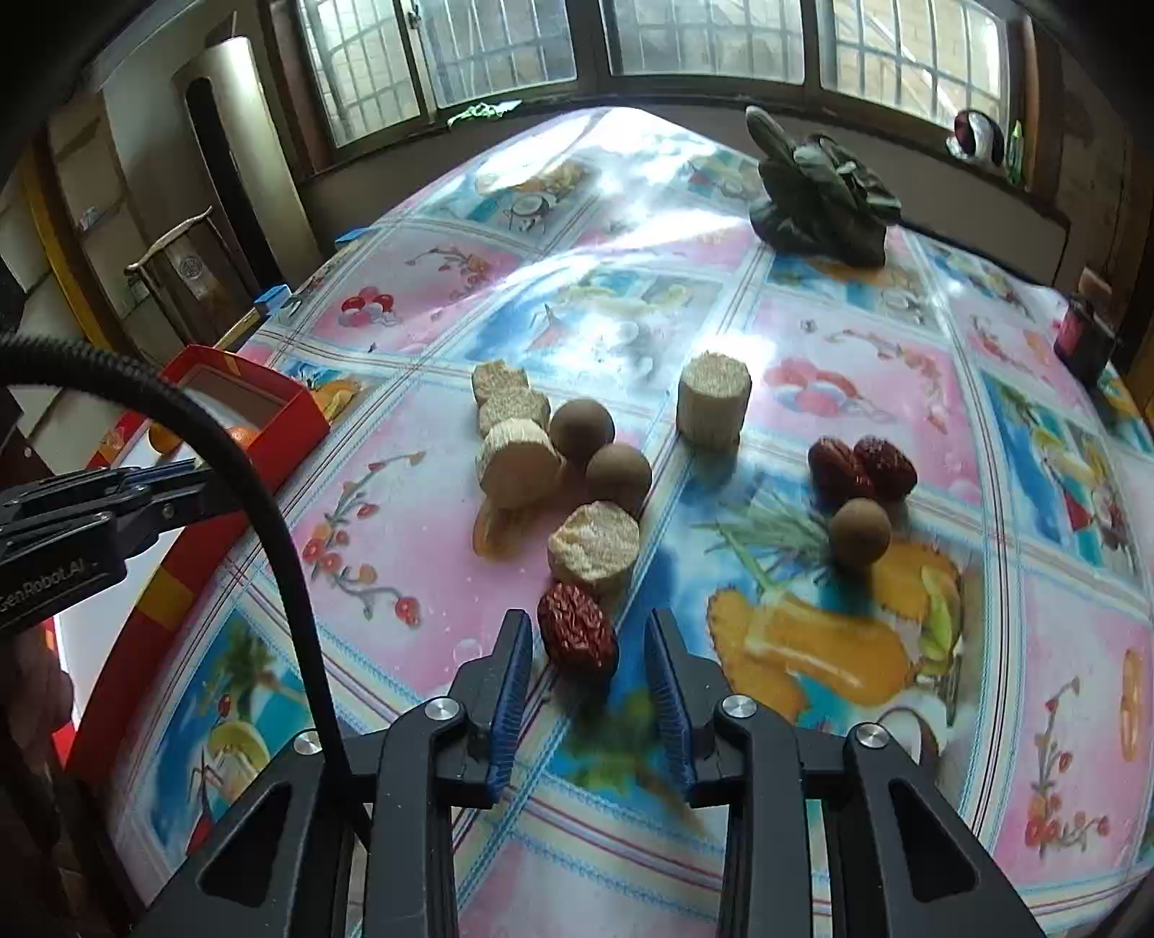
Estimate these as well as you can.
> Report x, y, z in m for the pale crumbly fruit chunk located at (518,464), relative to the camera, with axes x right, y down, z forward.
(-0.021, -0.016, 0.148)
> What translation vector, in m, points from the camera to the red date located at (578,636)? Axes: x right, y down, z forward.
(-0.001, 0.033, 0.115)
